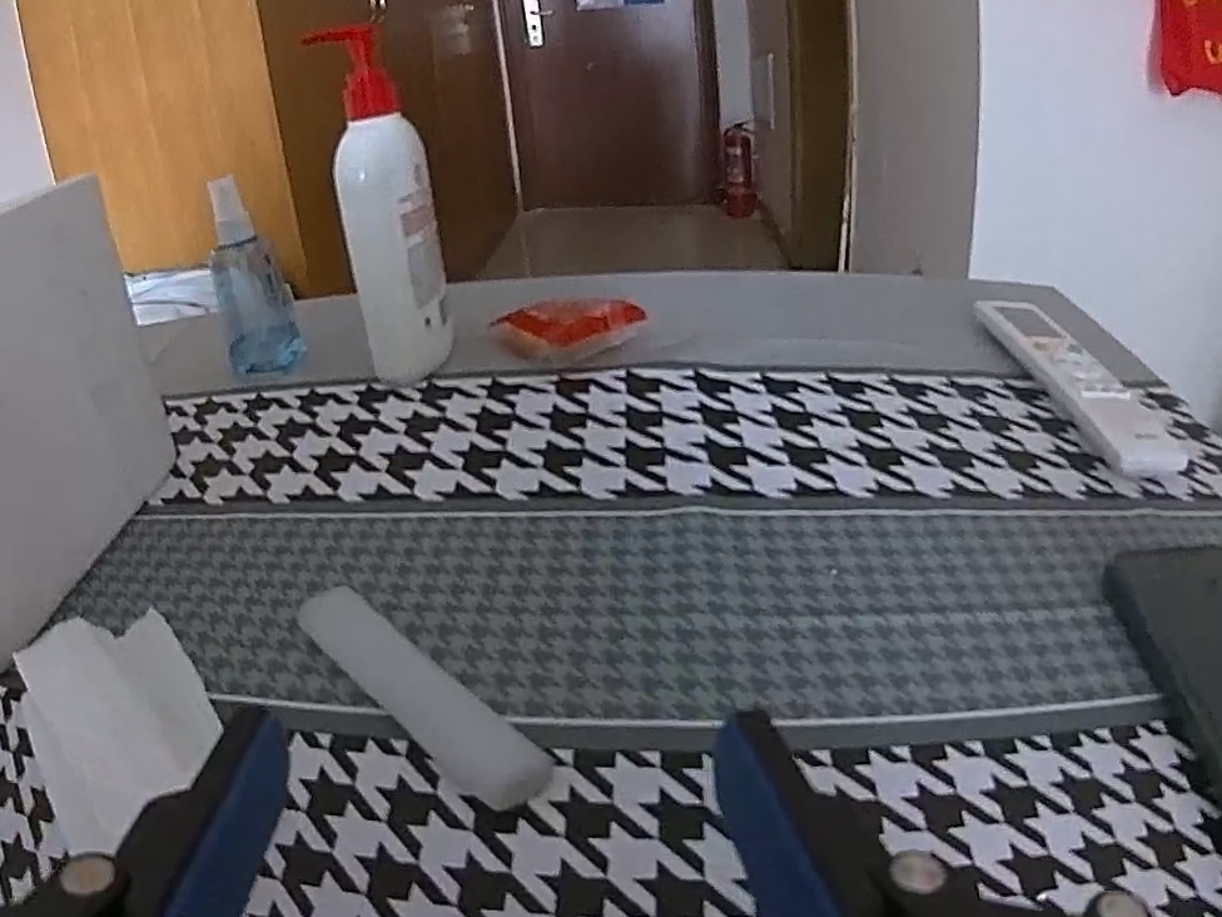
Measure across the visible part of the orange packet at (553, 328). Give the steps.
Real size ≈ 8.6 cm
Edges: (492, 331), (639, 326)
Size in the image = √((639 − 492)² + (331 − 326)²) = 147 px
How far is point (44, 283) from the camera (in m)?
0.27
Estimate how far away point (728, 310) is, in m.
0.46
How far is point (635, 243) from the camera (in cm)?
308.6
